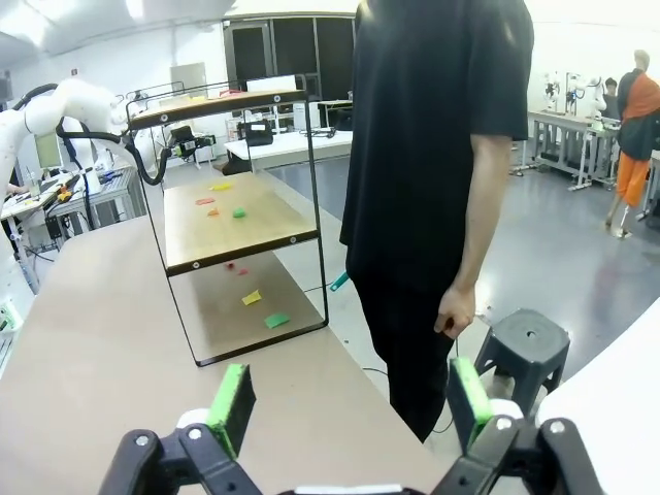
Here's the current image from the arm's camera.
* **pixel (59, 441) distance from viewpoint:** 359 millimeters
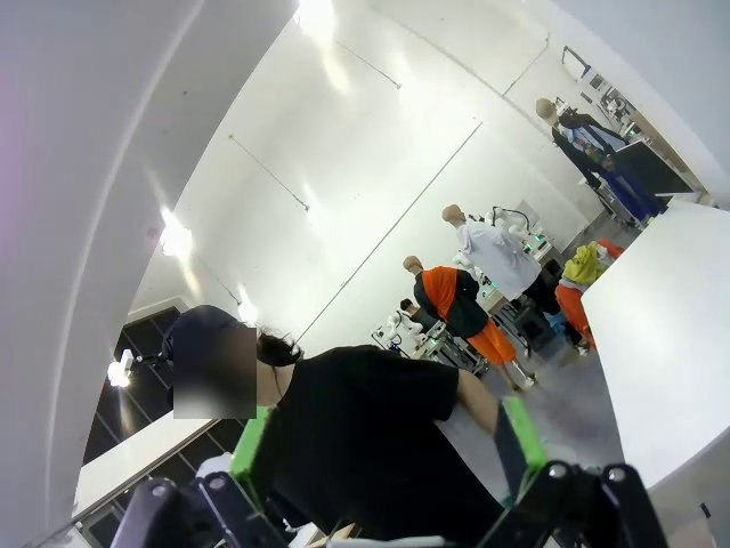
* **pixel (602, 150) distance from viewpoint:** 2681 millimeters
